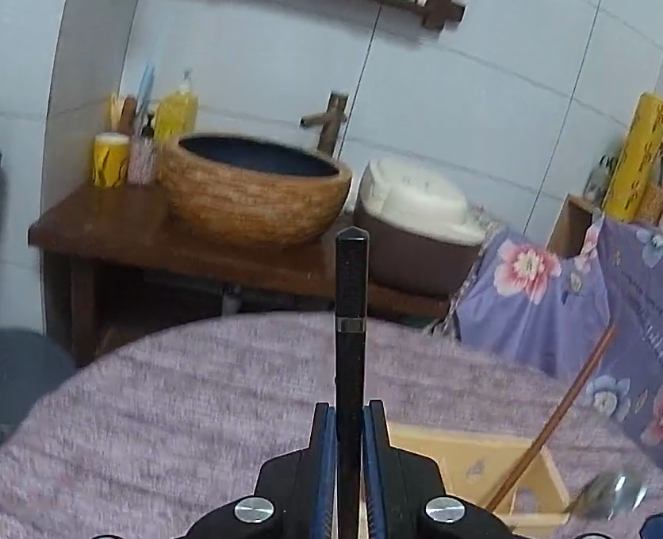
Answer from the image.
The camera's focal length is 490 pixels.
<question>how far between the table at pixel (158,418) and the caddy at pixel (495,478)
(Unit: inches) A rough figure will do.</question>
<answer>13 inches</answer>
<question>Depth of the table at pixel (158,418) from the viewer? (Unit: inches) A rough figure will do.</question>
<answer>18 inches</answer>
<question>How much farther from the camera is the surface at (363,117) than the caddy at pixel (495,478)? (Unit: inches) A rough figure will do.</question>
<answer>35 inches</answer>
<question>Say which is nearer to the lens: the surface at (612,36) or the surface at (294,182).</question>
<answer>the surface at (294,182)</answer>
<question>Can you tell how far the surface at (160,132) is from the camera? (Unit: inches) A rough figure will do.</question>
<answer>42 inches</answer>
